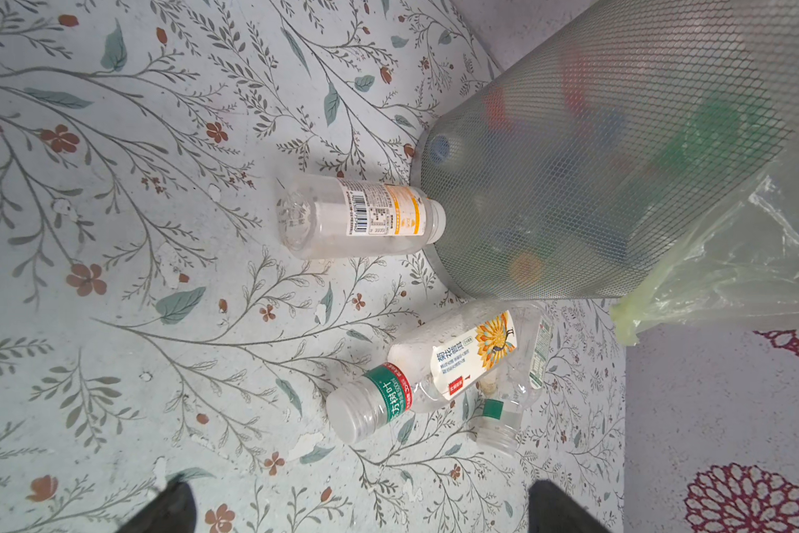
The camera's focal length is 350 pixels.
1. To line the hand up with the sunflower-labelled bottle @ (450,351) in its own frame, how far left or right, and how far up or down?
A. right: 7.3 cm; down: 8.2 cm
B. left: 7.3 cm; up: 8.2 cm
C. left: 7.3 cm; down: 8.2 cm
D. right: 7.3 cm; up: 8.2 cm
A. right: 7.3 cm; down: 8.2 cm
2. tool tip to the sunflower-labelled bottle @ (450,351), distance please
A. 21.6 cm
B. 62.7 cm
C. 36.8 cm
A. 21.6 cm
